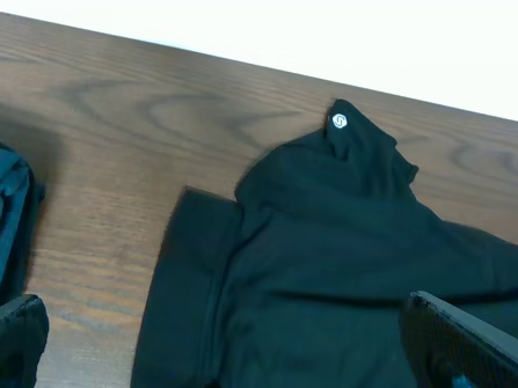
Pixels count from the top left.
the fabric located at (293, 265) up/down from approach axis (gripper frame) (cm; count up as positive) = -20
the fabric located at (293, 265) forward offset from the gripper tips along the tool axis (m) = 0.27
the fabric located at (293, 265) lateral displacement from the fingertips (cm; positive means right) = 8
